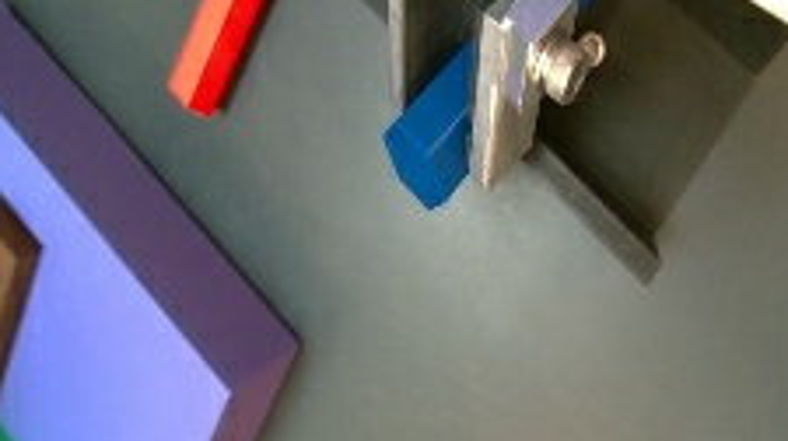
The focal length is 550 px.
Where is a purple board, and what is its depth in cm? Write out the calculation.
Pixel: (141, 376)
Opposite edges: (22, 332), (285, 332)
Apparent size = 285 - 22 = 263 px
Physical size ≈ 11.5 cm
Distance = focal length · physical size / apparent size = 550 · 11.5 / 263 = 24.0 cm
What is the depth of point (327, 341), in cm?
25.2
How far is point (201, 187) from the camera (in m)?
0.267
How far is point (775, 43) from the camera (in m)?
0.169
